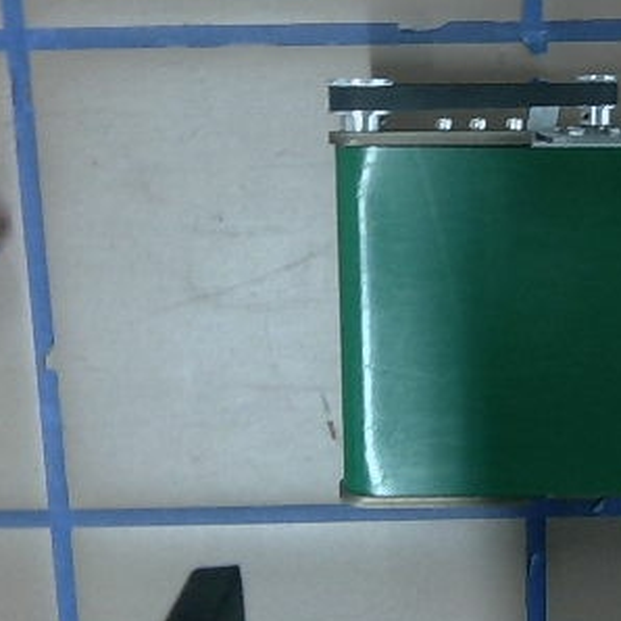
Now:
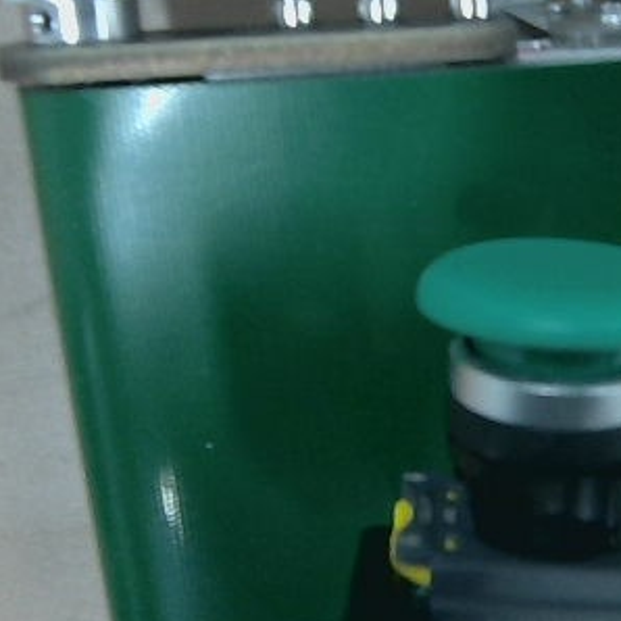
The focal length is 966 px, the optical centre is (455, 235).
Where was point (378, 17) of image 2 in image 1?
[476, 127]
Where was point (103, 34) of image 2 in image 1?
[370, 128]
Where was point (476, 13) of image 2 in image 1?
[516, 127]
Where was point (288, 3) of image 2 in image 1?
[442, 120]
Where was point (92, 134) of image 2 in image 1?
[364, 165]
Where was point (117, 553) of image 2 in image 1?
[351, 346]
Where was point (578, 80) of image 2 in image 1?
[554, 154]
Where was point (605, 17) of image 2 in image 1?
[570, 132]
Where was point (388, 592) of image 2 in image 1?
on the gripper
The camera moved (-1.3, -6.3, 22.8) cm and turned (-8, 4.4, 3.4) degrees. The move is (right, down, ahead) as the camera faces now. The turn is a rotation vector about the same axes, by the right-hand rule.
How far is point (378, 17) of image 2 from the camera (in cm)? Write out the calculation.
Match in image 1: (476, 127)
Lens distortion: small
Corrected for the turn = (476, 127) rotated by (8, -4.4, -3.4) degrees = (391, -12)
Parallax in y = -12 - 17 = -29 px
Pixels from centre = -12 - 235 = -247 px
Depth = (focal length · move down - pixels from centre · move ahead) / parallax = (966 · (-6.3) - (-247) · 22.8) / (-29) = (-6085.8 - (-5631.6)) / (-29) = -454.2 / (-29) = 15.7 cm
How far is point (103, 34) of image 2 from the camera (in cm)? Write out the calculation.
Match in image 1: (370, 128)
Lens distortion: small
Corrected for the turn = (370, 128) rotated by (8, -4.4, -3.4) degrees = (281, -6)
Parallax in x = 281 - 103 = 178 px
Pixels from centre = 281 - 455 = -174 px
Depth = (focal length · move right - pixels from centre · move ahead) / parallax = (966 · (-1.3) - (-174) · 22.8) / 178 = (-1255.8 - (-3967.2)) / 178 = 2711.4 / 178 = 15.2 cm
